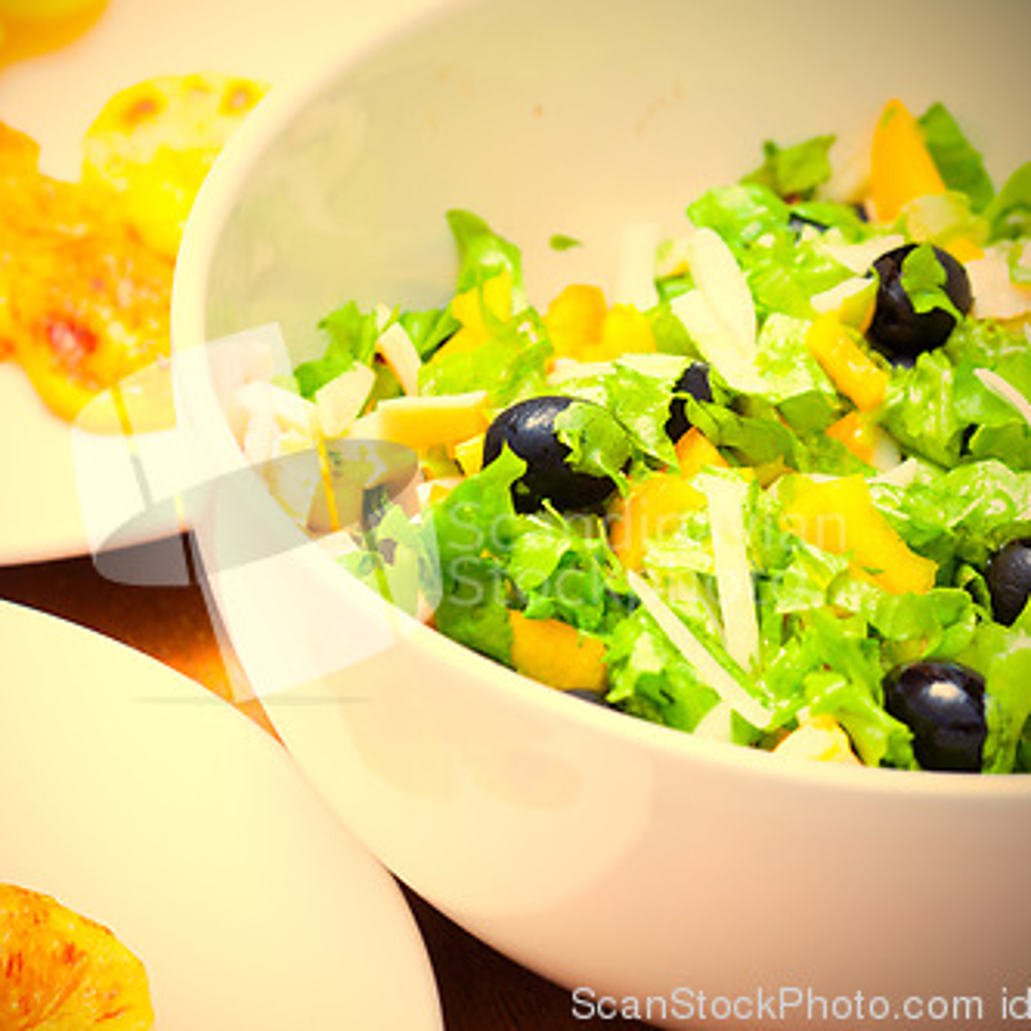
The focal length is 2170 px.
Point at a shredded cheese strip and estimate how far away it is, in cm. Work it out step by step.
Pixel: (732, 568)
Endpoints: (719, 478), (747, 667)
Size in pixels = √((747 - 719)² + (667 - 478)²) = 191 px
True size ≈ 3.0 cm
Distance = focal length · true size / size in pixels = 2170 · 3.0 / 191 = 34.1 cm
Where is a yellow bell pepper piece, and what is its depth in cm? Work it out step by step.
Pixel: (859, 534)
Endpoints: (797, 487), (930, 589)
Size in pixels = √((930 - 797)² + (589 - 487)²) = 168 px
True size ≈ 2.7 cm
Distance = focal length · true size / size in pixels = 2170 · 2.7 / 168 = 34.9 cm
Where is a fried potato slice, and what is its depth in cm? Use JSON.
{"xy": [13, 967], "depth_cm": 32.3}
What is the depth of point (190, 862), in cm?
34.0
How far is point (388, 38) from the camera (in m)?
0.387
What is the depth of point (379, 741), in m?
0.306
